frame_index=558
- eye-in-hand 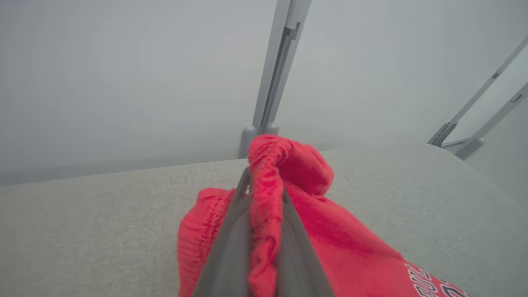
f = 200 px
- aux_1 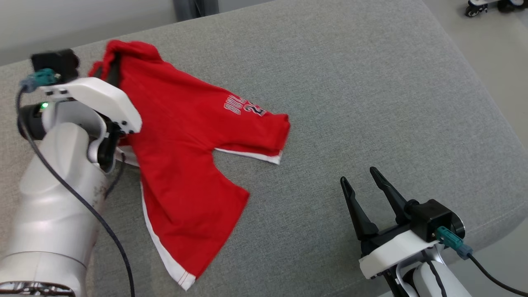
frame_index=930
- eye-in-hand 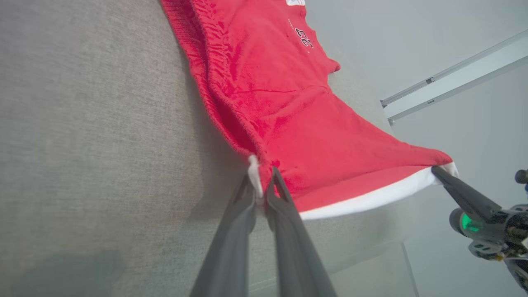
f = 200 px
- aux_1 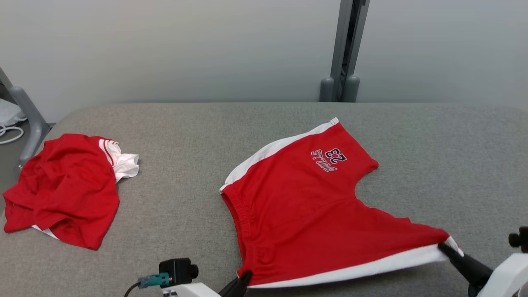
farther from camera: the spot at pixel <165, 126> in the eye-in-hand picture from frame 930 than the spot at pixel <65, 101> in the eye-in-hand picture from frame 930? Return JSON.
{"answer": true}
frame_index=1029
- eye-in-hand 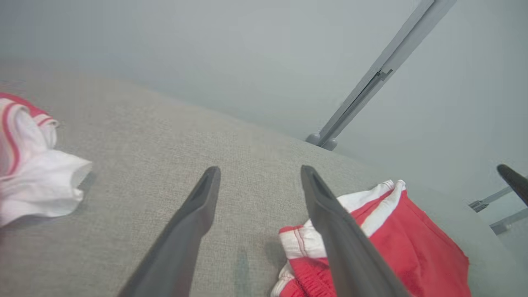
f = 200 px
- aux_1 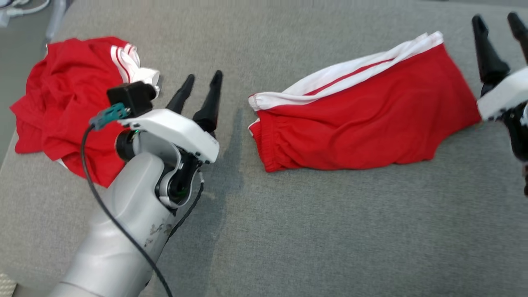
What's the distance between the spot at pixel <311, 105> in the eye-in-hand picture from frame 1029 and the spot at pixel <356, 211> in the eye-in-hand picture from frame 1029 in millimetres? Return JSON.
{"answer_mm": 413}
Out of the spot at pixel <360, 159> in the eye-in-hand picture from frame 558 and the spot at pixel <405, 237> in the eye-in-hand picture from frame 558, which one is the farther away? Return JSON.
{"answer": "spot at pixel <360, 159> in the eye-in-hand picture from frame 558"}
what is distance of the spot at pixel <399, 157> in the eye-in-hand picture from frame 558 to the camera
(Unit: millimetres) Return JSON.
{"answer_mm": 377}
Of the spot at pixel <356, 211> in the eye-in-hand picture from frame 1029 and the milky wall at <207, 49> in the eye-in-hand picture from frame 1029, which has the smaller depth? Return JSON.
{"answer": "spot at pixel <356, 211> in the eye-in-hand picture from frame 1029"}
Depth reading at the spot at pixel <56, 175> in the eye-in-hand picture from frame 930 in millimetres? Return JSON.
{"answer_mm": 95}
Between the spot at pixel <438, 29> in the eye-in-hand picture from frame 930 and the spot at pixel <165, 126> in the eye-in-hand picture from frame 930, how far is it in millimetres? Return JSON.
{"answer_mm": 1116}
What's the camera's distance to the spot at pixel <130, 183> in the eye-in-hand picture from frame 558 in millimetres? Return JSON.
{"answer_mm": 227}
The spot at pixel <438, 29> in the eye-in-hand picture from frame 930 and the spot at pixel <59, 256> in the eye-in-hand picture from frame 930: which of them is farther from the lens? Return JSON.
{"answer": "spot at pixel <438, 29> in the eye-in-hand picture from frame 930"}
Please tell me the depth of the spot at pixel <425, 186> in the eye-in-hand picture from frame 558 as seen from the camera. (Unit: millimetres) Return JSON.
{"answer_mm": 320}
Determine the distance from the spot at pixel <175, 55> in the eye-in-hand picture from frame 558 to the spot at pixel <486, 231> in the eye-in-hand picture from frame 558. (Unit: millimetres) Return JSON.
{"answer_mm": 568}
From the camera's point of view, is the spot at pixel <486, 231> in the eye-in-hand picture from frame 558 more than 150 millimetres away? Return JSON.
{"answer": true}
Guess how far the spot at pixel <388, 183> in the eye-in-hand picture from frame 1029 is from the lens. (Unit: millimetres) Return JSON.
{"answer_mm": 335}
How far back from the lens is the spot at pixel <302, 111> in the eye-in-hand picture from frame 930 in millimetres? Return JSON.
{"answer_mm": 225}
